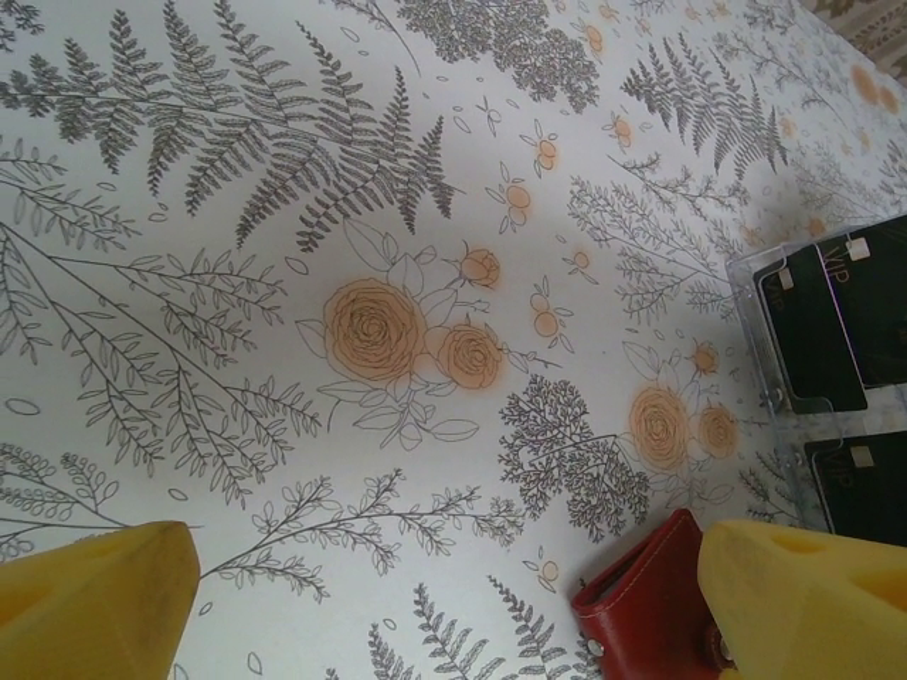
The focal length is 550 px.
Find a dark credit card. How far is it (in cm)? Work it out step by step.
Pixel: (798, 303)
Edge pixels: (786, 261), (828, 401)
Size in the image = sqrt((828 - 786)^2 + (401 - 261)^2) = 146 px
Actual size: about 7.7 cm
Depth = focal length * actual size / size in the image = 550 * 7.7 / 146 = 29.0 cm
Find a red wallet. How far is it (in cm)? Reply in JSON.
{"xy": [646, 622], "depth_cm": 21.3}
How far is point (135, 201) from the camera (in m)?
0.177
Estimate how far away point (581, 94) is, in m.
0.297
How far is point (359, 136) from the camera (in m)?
0.223
